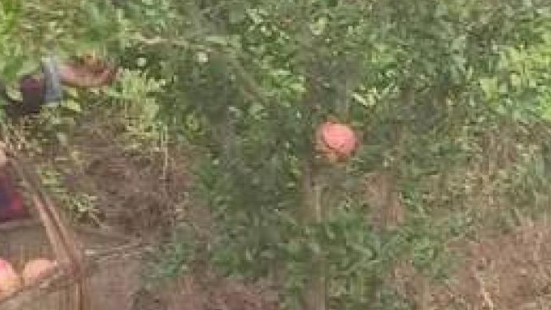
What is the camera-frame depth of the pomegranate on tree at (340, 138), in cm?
242.0
